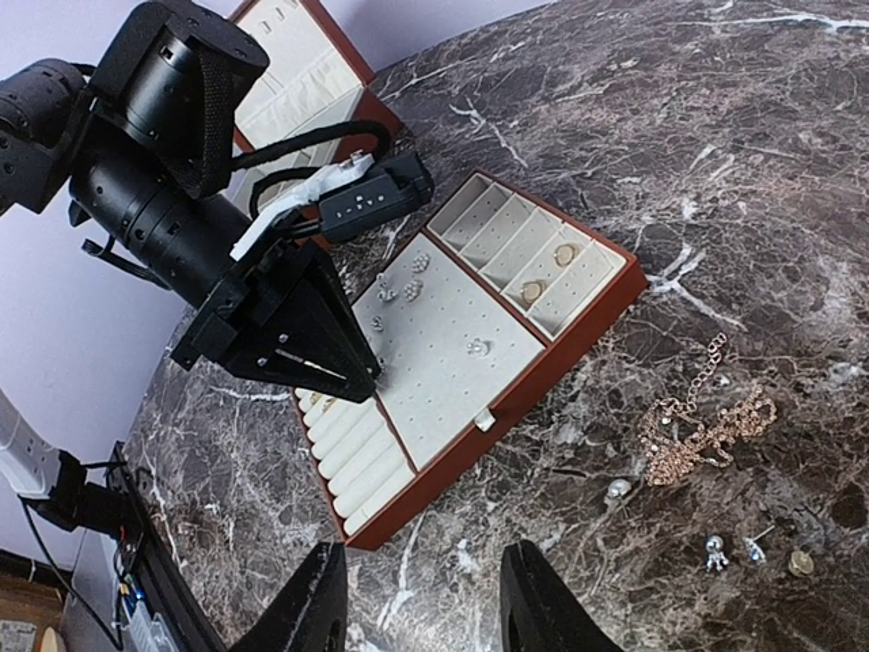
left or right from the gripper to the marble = right
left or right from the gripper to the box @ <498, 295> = right
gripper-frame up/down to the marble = up by 97 mm
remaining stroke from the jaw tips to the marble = 203 mm
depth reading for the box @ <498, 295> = 249 mm
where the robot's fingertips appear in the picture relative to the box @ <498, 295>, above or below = below
